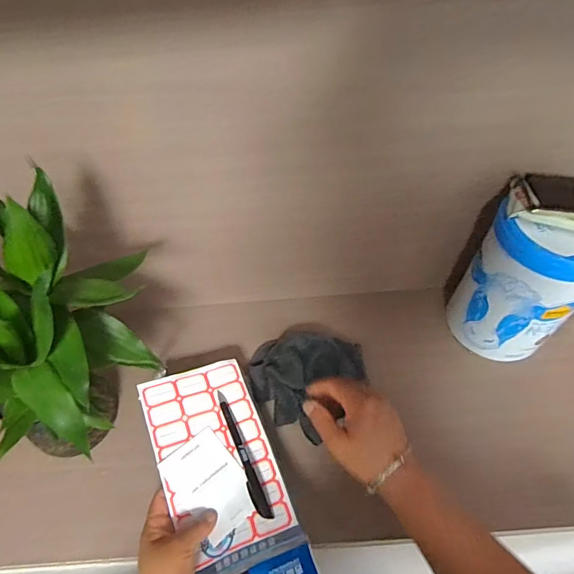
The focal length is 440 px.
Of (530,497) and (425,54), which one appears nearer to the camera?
(425,54)

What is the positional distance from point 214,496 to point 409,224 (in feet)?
1.276

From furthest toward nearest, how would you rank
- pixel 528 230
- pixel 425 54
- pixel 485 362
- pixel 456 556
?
1. pixel 485 362
2. pixel 528 230
3. pixel 425 54
4. pixel 456 556

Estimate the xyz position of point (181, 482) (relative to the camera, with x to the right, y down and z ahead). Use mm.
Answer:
(-113, 208, 445)

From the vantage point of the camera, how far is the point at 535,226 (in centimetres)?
47.9

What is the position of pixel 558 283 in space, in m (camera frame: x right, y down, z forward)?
(0.270, 0.000, 0.477)

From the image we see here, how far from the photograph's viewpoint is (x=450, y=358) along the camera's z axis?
606 mm

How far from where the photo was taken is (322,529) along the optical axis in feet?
1.611

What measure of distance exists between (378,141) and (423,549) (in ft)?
1.311

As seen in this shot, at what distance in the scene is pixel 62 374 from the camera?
13.15 inches

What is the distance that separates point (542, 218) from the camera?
1.563ft

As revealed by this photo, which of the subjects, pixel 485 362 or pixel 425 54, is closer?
pixel 425 54

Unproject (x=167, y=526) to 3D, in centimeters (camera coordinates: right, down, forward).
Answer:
(-11.9, 23.9, 41.2)

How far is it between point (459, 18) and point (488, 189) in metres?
0.196

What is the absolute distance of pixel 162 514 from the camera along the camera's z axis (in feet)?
1.368

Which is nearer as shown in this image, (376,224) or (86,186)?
(86,186)

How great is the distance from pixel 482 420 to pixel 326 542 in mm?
250

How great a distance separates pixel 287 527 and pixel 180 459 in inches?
5.17

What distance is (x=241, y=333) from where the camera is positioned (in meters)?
0.635

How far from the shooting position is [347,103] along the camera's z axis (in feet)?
1.533

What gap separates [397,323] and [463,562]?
1.037ft

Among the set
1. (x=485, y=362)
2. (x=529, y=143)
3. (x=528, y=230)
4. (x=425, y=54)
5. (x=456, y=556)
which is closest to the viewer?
(x=456, y=556)

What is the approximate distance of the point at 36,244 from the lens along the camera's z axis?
1.038 ft
